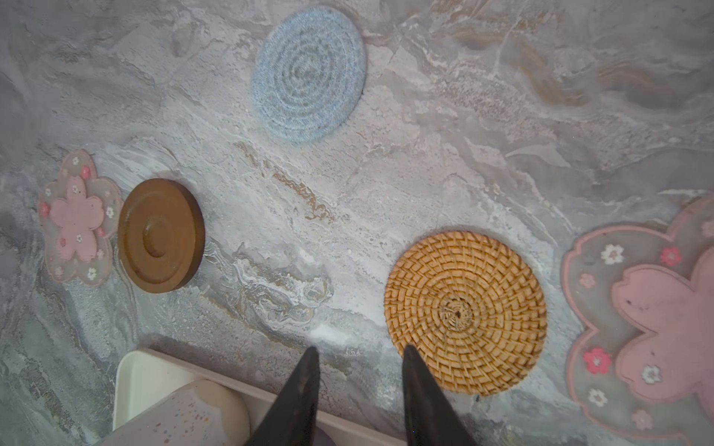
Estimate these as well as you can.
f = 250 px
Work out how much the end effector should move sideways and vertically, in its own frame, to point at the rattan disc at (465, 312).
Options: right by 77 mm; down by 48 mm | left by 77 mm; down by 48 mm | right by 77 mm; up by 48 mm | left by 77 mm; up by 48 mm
right by 77 mm; down by 48 mm
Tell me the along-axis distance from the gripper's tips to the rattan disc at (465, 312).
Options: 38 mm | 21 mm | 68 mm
68 mm
